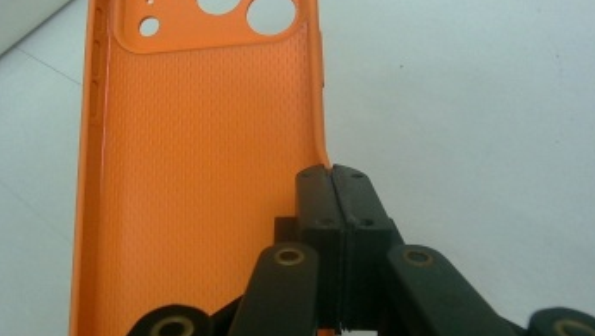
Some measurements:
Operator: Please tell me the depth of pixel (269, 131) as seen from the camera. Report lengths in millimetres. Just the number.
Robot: 154
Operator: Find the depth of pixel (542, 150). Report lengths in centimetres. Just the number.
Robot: 21.3
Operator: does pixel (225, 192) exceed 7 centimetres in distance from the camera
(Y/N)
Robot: Y
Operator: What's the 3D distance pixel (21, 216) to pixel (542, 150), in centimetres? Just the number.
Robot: 32.9
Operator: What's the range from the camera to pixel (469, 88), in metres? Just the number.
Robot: 0.242
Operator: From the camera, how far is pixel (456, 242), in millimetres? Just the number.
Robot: 195
